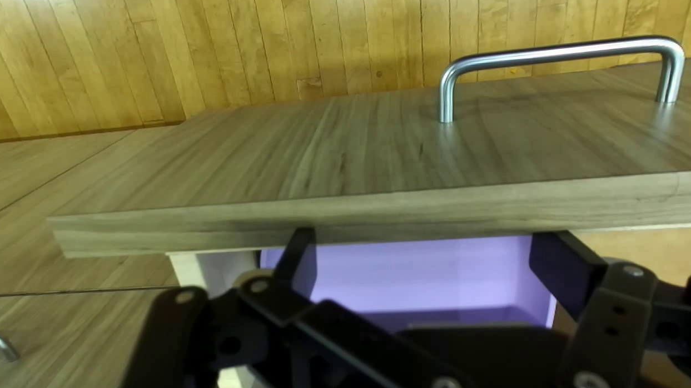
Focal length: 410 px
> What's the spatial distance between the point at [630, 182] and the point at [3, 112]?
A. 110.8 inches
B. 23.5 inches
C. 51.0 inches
C
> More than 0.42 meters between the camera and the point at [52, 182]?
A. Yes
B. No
A
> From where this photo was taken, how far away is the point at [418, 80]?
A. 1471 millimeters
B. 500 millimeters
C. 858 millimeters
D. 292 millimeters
C
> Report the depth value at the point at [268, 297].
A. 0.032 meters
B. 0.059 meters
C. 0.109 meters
C
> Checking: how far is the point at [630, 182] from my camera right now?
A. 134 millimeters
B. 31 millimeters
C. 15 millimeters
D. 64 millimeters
A
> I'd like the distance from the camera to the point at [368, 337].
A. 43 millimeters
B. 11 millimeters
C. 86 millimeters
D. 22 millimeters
C
